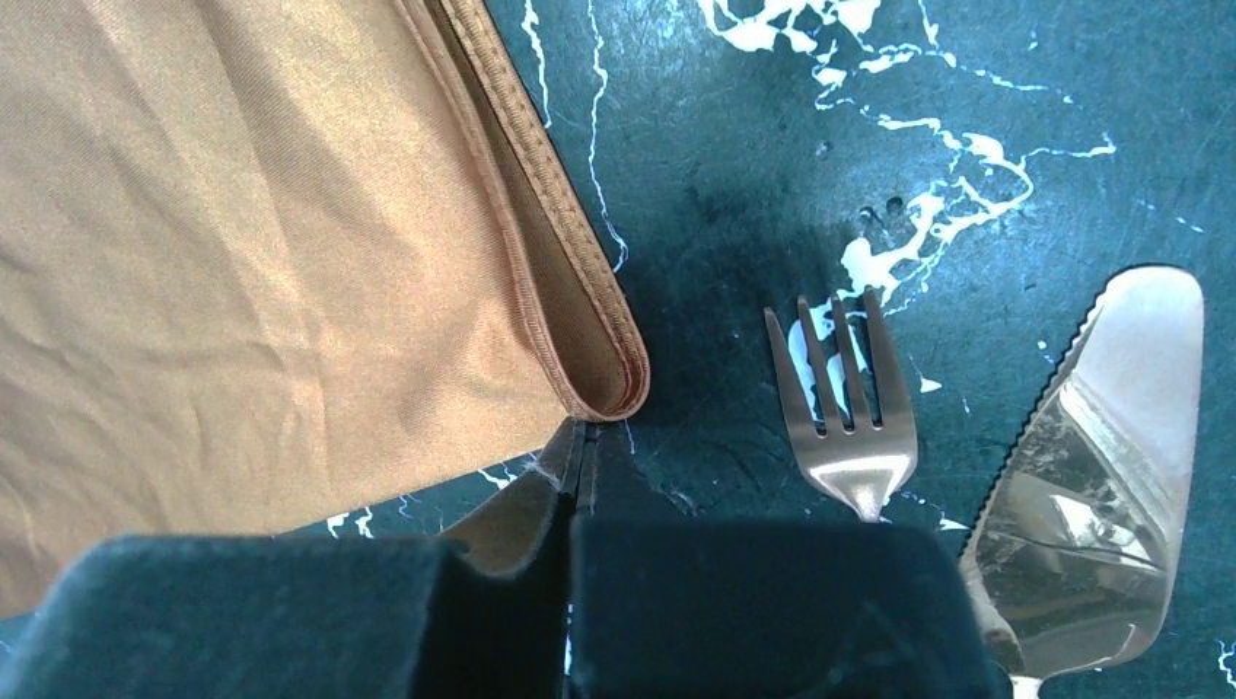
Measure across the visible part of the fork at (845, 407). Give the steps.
Actual span ≈ 2.7 cm
Endpoints: (785, 423), (907, 392)
Apparent span = √((907 - 785)² + (423 - 392)²) = 126 px
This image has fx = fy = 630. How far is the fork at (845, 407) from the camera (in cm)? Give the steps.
Distance = focal length × actual span / apparent span = 630 × 2.7 / 126 = 13.5 cm
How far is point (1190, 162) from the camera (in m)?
0.107
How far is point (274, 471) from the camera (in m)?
0.192
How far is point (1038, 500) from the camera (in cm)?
14.0
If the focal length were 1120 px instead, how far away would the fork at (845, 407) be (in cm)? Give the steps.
Distance = focal length × actual span / apparent span = 1120 × 2.7 / 126 = 24.0 cm
